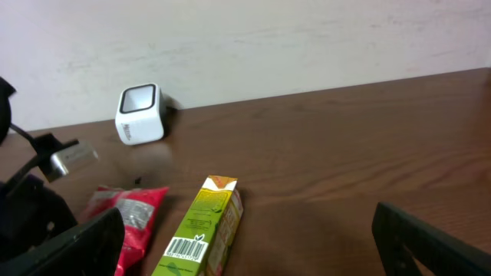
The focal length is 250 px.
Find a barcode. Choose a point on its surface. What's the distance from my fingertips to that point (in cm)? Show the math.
Where the fingertips would meet: pixel (242, 228), depth ≈ 9.5 cm
Barcode: pixel (185, 248), depth ≈ 21.8 cm
Ahead = object depth − fingertip depth = 21.8 − 9.5 = 12.3 cm
Right of the fingertips ≈ -5.1 cm
Down from the fingertips ≈ 6.3 cm
Total distance = √(ahead² + right² + down²) = √(12.3² + (-5.1)² + 6.3²) = 14.7 cm
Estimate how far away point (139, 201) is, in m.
0.30
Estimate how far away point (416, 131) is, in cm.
40.8
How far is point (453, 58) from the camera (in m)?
0.56
